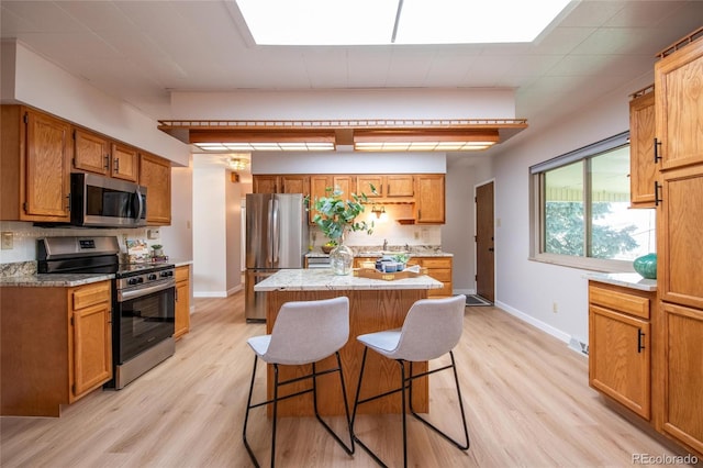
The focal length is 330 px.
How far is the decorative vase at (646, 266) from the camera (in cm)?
212.5
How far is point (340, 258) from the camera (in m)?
2.369
